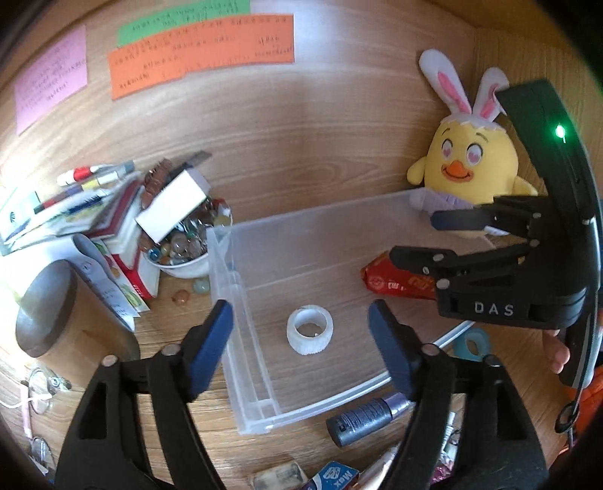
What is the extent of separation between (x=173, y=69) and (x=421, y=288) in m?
0.324

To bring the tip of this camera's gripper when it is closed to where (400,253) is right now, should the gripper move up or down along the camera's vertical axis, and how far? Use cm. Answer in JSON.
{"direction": "up", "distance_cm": 2.8}

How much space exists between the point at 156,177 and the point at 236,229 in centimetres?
9.2

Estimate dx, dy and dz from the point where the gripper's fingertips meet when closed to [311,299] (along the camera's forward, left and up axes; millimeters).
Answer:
(98, -10, -21)

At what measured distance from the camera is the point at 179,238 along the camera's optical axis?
0.202 meters

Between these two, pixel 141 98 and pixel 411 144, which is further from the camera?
pixel 411 144

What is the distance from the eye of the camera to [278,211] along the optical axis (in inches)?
12.52

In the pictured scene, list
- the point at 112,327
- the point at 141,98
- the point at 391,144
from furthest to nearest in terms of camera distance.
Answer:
the point at 391,144, the point at 141,98, the point at 112,327

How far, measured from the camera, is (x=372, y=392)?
156 millimetres

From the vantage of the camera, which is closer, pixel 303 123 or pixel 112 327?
pixel 112 327

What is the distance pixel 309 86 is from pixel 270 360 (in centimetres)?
28.8

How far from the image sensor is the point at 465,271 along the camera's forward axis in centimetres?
10.4

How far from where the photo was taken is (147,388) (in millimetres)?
58

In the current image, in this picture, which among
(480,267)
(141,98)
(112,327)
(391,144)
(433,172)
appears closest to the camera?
(480,267)

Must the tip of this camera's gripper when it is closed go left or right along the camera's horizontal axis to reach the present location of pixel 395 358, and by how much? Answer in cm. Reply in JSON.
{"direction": "right", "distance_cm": 3.6}

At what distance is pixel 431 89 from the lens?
0.254 meters

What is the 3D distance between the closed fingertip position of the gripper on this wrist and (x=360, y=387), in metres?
0.058

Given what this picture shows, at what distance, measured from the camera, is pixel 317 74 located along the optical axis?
21.5cm

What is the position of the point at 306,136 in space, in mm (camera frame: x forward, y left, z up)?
(264, -6, 133)

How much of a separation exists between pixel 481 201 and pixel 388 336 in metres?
0.247

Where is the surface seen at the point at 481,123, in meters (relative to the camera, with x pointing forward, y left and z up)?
(0.206, -0.237, 0.159)

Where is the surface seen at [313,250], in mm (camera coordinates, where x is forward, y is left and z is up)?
(246, -13, -7)

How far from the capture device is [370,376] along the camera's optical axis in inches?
6.60

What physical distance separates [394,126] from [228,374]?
1.139ft

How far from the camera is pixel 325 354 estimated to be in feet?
0.606

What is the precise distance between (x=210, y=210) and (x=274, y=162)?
98 mm
